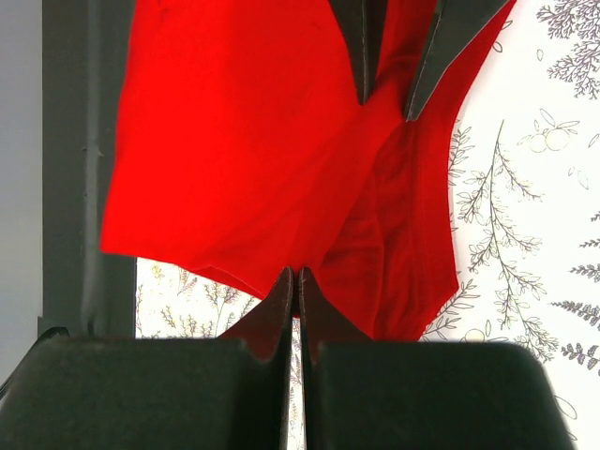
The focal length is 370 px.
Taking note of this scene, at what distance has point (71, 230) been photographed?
0.33 metres

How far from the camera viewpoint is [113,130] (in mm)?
296

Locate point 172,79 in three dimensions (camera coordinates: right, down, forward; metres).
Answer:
(-0.078, -0.091, 0.223)

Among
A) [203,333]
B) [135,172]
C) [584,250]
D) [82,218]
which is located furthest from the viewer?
[82,218]

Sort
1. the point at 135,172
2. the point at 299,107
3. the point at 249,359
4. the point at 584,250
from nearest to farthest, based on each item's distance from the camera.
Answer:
1. the point at 249,359
2. the point at 584,250
3. the point at 299,107
4. the point at 135,172

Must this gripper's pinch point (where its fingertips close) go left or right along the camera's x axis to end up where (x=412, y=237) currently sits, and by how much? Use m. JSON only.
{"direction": "right", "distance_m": 0.062}

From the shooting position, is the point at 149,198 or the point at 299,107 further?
the point at 149,198

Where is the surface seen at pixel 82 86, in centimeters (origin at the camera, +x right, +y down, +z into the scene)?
(-18.4, -12.0, 30.8)

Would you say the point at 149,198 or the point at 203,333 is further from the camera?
the point at 203,333

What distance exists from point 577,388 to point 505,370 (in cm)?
19.3

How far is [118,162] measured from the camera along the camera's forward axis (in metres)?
0.24

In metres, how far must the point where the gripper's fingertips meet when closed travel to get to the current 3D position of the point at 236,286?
0.10

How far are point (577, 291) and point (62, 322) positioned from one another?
39.3 centimetres

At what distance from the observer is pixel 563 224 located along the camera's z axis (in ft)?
0.57

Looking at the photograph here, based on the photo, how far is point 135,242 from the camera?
0.24 metres

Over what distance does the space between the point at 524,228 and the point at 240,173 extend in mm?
155

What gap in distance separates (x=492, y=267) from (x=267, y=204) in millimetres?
125

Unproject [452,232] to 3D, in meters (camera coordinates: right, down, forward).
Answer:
(0.080, 0.001, 0.193)

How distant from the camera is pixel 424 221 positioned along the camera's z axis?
0.19 m

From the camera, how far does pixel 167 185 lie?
232mm

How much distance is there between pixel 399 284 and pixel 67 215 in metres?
0.29

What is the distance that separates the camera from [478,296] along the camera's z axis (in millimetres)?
190

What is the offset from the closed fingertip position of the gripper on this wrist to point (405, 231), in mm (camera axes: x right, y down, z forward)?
(58, -18, 50)

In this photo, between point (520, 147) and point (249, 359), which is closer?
point (249, 359)

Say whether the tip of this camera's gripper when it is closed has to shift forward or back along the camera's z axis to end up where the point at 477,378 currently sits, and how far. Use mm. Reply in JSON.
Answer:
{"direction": "back", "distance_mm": 118}

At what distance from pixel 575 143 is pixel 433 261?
84 mm

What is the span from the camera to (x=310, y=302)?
105 millimetres
